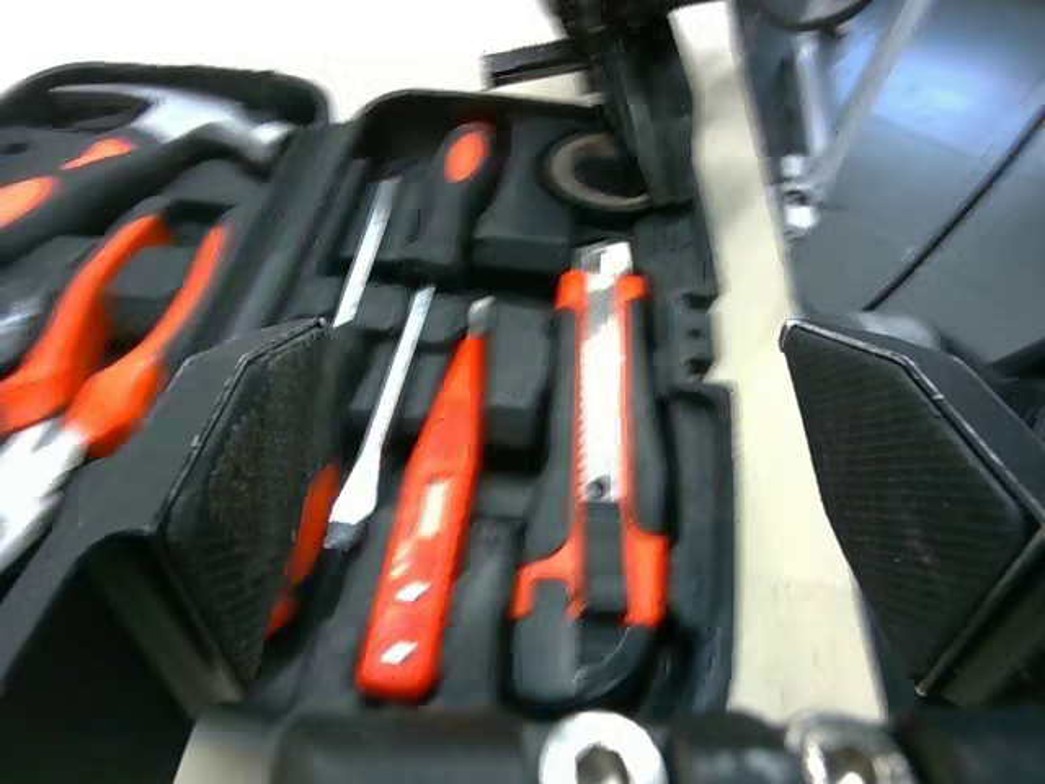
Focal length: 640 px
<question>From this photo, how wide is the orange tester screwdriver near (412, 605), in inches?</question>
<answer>0.7 in</answer>
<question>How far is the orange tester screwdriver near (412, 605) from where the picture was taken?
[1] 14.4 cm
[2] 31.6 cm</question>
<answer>[1] 14.4 cm</answer>
